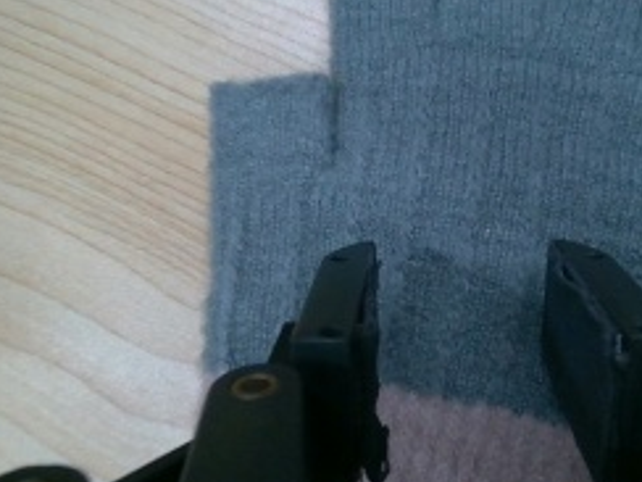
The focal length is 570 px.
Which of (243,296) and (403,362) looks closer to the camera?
(403,362)

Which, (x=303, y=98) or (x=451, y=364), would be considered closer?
(x=451, y=364)

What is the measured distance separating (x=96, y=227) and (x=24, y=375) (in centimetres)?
3.8

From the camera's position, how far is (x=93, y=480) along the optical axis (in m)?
0.14

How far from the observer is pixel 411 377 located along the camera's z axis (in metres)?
0.12

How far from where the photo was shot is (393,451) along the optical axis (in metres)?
0.12

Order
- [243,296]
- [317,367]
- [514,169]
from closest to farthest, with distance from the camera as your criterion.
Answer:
[317,367]
[514,169]
[243,296]

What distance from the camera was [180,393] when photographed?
136 millimetres

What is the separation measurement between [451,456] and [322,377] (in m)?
0.06

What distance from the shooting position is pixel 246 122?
0.14 meters

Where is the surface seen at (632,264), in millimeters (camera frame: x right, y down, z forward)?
(60, 5, 102)

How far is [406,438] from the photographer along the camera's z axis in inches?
4.80

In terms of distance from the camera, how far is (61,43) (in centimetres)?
15.7

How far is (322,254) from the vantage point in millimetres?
125

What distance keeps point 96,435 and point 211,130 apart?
7.6 centimetres

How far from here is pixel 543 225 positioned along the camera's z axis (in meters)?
0.10

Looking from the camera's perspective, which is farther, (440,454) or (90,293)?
(90,293)

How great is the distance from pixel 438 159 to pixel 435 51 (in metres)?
0.03

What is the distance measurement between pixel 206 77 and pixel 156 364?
0.07 meters

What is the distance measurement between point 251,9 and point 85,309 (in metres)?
0.08

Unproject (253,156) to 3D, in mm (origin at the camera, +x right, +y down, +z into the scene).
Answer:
(-15, -20, 140)

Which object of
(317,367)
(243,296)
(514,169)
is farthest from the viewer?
(243,296)

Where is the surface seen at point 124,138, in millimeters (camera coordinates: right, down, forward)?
(-47, -25, 149)
